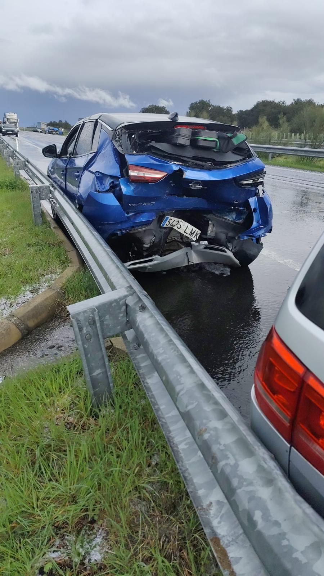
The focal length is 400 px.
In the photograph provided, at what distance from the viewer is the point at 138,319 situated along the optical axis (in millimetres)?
1804

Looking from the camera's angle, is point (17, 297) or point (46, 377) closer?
point (46, 377)

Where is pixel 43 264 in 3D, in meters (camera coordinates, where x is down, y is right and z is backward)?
(-0.27, -1.34, -4.56)

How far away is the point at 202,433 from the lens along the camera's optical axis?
45.9 inches

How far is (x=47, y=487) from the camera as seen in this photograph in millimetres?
1800

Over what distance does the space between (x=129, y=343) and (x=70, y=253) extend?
3.03m

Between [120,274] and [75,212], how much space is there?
1740 mm

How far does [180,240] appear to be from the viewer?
14.3 ft

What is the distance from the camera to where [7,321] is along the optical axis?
11.0ft

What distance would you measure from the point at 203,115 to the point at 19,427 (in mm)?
40450

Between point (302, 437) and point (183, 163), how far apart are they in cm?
294

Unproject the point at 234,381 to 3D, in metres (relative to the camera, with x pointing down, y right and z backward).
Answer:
(0.68, 0.53, -2.93)

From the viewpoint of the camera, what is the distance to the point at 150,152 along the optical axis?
3.66 meters

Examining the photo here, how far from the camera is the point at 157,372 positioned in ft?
5.18

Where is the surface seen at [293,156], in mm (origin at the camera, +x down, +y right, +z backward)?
(-6523, 6558, -20062)

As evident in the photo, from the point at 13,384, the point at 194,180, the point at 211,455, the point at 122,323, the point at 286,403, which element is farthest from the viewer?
the point at 194,180

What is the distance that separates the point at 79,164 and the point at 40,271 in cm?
137

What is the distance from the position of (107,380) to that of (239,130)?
3235 millimetres

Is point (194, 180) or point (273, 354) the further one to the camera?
point (194, 180)

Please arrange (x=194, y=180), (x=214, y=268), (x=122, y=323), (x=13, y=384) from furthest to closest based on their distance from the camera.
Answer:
(x=214, y=268) → (x=194, y=180) → (x=13, y=384) → (x=122, y=323)

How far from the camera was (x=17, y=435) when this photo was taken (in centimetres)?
215

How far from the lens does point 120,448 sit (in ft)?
6.60

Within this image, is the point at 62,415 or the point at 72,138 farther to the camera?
the point at 72,138
